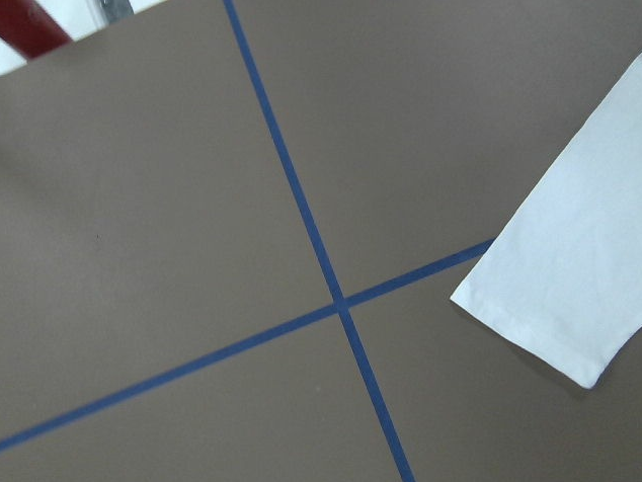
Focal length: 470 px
What's the camera's distance to point [622, 146]? Give it in m.
Answer: 0.431 metres or so.
Does point [56, 168] appear closer to the camera than point [216, 433] in this picture? (Y/N)
Answer: N
In three-dimensional space, how far apart are point [352, 454] and point [56, 168]? Give it in m.
Answer: 0.428 metres
Q: distance between point [622, 146] and point [225, 296]? Give it in m.
Answer: Just about 0.394 metres.
